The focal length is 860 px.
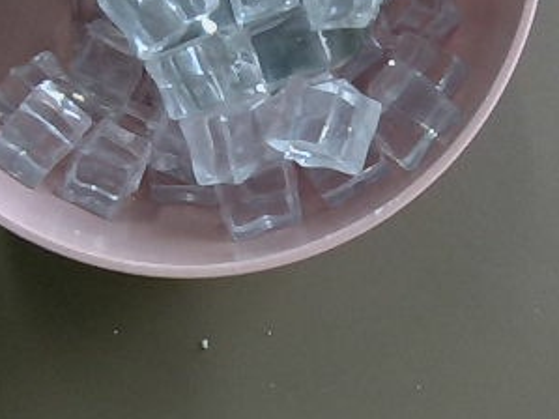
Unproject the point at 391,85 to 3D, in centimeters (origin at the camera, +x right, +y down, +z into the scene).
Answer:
(3.4, -3.8, 26.3)

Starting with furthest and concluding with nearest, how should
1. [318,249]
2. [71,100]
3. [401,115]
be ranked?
[71,100]
[401,115]
[318,249]

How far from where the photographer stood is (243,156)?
26.3 centimetres

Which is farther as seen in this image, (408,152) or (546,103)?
(546,103)

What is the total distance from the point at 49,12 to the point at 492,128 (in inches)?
6.81

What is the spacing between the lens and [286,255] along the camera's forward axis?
0.240m

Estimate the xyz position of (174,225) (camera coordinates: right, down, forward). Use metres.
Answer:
(-0.035, 0.005, 0.293)

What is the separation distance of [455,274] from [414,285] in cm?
1.7

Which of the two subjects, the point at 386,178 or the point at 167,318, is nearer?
the point at 386,178

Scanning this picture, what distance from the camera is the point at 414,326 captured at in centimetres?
33.2

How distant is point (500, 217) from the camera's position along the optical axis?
0.332 meters

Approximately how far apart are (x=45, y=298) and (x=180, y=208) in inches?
3.03

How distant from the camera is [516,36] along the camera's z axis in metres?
0.238

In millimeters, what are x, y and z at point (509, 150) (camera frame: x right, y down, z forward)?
(89, -23, 333)

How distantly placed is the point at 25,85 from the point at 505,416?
0.213 meters

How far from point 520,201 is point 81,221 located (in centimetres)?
16.7

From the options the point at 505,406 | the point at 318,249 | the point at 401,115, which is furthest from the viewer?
the point at 505,406

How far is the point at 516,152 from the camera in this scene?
333 millimetres

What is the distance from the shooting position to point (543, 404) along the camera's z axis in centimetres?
32.8

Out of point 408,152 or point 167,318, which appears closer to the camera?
point 408,152

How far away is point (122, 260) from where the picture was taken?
242 millimetres

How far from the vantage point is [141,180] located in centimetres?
29.2

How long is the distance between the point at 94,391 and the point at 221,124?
0.441 ft
